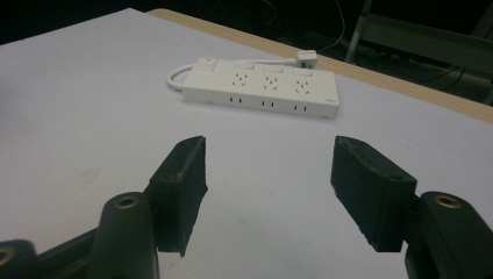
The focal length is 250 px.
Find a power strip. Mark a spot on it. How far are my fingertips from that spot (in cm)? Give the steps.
Where the fingertips would meet: at (266, 153), depth ~ 11.2 cm
Power strip: at (285, 90), depth ~ 34.5 cm
Ahead = object depth - fingertip depth = 34.5 - 11.2 = 23.3 cm
Right of the fingertips ~ 4.5 cm
Down from the fingertips ~ -7.3 cm
Straight-line distance = sqrt(ahead**2 + right**2 + down**2) = sqrt(23.3**2 + 4.5**2 + (-7.3)**2) = 24.8 cm
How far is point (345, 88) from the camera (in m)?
0.398
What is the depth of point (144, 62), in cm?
43.8
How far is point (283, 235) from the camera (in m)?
0.224
